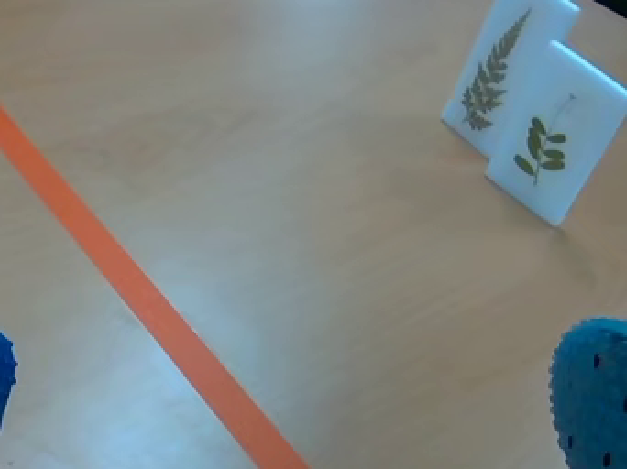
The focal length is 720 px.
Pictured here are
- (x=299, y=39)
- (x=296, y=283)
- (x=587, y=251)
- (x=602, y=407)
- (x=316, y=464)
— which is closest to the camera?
(x=602, y=407)

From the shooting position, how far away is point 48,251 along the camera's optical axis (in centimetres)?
36.8

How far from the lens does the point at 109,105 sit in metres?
0.47

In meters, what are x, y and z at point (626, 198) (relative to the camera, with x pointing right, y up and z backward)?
(0.204, 0.022, -0.505)

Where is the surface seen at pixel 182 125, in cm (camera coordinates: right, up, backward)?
(-8.4, 6.9, -46.6)

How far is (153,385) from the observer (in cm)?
32.5

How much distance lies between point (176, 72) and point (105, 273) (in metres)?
0.19

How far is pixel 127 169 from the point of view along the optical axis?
0.43 meters

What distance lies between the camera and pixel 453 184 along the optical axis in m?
0.48

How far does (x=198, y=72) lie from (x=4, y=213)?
0.19m

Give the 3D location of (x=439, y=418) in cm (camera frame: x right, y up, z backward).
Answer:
(6.0, -8.9, -34.7)

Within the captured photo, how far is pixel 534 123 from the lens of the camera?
45.8 centimetres

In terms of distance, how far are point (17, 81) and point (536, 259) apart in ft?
1.13

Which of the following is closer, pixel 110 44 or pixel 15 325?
pixel 15 325

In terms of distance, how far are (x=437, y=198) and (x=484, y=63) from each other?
9.5cm

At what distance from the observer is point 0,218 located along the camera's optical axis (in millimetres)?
377

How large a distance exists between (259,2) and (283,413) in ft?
1.23

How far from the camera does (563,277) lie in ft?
1.44

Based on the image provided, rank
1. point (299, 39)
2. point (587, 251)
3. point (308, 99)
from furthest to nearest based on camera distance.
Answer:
point (299, 39), point (308, 99), point (587, 251)

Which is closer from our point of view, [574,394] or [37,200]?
[574,394]

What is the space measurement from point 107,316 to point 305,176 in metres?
0.16

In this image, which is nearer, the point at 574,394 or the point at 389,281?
the point at 574,394

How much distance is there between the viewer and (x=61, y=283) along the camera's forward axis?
356 millimetres
